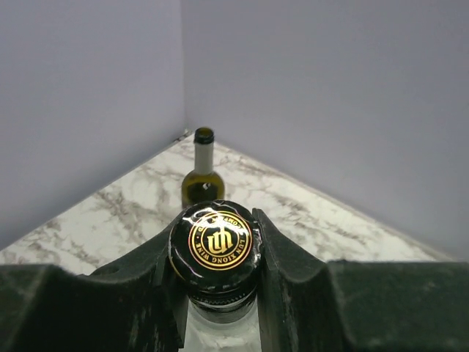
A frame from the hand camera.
**With two side-by-side cameras at this spot, which would have the bigger pixel offset between views: the gold emblem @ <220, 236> or the wine bottle @ <202, 185>?**
The gold emblem.

**To make the gold emblem as far from the camera as the wine bottle @ <202, 185>, which way would the gold emblem need to move, away from the camera or toward the camera?**
Away from the camera.

